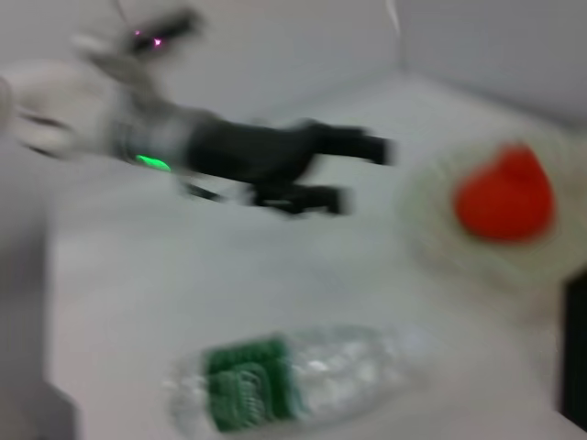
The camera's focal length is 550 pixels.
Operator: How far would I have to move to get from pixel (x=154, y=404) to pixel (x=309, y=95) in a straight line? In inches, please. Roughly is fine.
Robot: 22 in.
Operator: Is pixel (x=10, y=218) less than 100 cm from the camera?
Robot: Yep.
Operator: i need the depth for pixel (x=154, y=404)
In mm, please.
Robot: 421 mm.
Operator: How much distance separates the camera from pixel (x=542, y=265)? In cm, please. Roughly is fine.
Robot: 44 cm.
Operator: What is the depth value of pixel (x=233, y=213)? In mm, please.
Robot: 615 mm.
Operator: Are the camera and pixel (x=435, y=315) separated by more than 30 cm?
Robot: Yep.
